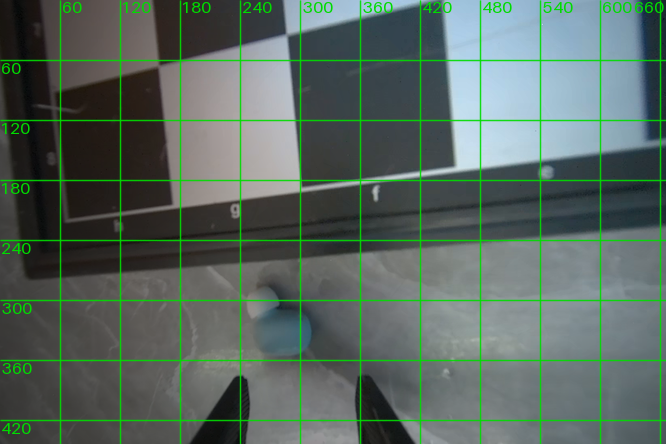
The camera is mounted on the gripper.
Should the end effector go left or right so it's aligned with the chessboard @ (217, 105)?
Left
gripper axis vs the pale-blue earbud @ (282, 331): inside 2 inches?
Yes
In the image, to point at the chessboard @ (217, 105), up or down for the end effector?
Up
